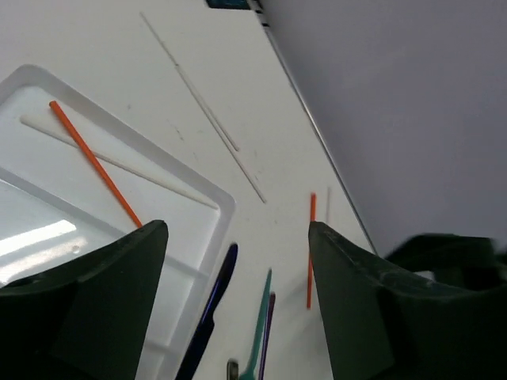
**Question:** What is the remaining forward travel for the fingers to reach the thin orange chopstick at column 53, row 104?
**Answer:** 18.4 cm.

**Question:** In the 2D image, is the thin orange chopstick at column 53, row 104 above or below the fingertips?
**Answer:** Above.

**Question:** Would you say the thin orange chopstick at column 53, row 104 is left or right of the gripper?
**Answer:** Left.

